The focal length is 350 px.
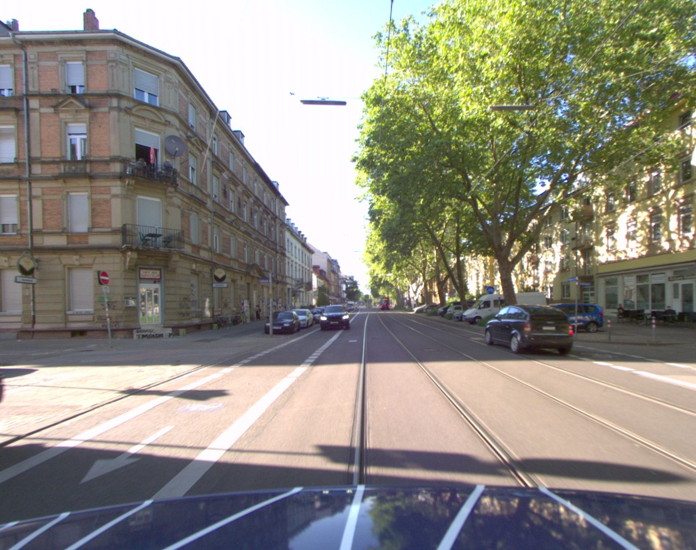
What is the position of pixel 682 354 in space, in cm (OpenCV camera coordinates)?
(1103, 264, 1104)

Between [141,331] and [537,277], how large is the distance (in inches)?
1695

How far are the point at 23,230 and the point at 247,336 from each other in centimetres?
1236

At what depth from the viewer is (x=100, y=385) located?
26.4ft

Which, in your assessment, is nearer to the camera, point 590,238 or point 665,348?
point 665,348

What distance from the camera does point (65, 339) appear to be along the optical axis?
18.3 meters

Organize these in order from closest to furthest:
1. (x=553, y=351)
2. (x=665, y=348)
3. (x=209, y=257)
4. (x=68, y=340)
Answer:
1. (x=553, y=351)
2. (x=665, y=348)
3. (x=68, y=340)
4. (x=209, y=257)

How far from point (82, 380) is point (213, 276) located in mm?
16545

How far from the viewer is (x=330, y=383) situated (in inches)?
295

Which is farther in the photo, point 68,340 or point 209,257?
point 209,257

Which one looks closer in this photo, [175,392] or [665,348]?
[175,392]

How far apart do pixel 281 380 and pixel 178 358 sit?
558 centimetres

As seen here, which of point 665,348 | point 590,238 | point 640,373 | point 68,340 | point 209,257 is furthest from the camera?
point 590,238

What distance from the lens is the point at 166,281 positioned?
1984cm

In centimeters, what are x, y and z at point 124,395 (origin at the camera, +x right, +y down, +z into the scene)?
(-450, 244, 707)

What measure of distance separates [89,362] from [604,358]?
637 inches

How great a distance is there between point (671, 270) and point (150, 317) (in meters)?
33.7

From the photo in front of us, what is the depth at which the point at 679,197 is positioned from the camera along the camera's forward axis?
77.7ft

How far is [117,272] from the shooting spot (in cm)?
1848

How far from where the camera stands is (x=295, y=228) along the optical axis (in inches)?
2229

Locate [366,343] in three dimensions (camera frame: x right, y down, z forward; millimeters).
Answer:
(781, 3051, 15341)

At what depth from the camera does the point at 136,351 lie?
1439cm

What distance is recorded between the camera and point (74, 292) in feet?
61.8
